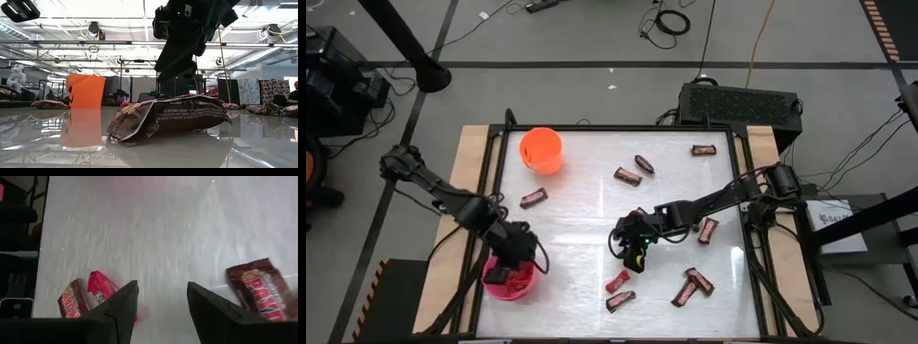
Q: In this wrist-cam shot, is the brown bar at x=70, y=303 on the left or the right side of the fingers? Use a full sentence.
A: Relative to my fingers, the brown bar at x=70, y=303 is on my left.
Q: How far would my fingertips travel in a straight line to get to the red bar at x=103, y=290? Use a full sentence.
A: Measured from the fingertips, the red bar at x=103, y=290 is 10.0cm away.
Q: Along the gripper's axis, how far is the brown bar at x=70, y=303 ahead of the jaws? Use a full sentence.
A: Counting only the direction the gripper points, the brown bar at x=70, y=303 is ahead of the jaw tips by 6.3cm.
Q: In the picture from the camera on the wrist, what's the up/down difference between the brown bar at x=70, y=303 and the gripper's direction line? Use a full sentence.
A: On the wrist cam picture, the brown bar at x=70, y=303 is away from where the fingers aim, vertically, by 6.1cm down.
